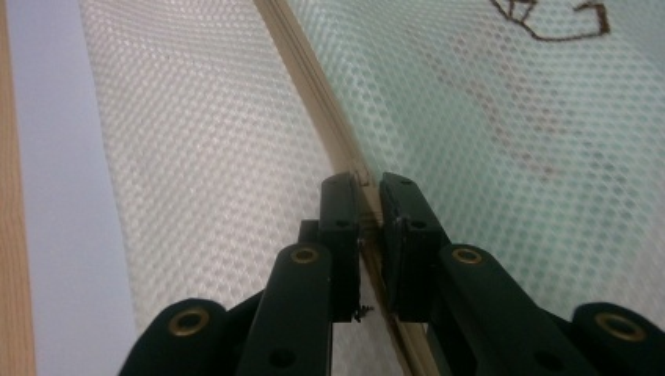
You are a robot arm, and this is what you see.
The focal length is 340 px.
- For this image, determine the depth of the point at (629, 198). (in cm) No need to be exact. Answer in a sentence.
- The point at (629, 198) has a depth from the camera of 11 cm.
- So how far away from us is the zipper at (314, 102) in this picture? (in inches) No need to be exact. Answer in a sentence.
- The depth of the zipper at (314, 102) is 5 in.
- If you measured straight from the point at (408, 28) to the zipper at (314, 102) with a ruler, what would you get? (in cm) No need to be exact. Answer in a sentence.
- The Euclidean distance from the point at (408, 28) to the zipper at (314, 102) measures 7 cm.
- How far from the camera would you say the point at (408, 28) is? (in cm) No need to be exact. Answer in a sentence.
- Along the camera's viewing axis, the point at (408, 28) is 15 cm out.
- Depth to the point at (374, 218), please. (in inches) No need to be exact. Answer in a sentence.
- From the lens, the point at (374, 218) is about 4 in away.
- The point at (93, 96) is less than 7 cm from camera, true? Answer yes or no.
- no
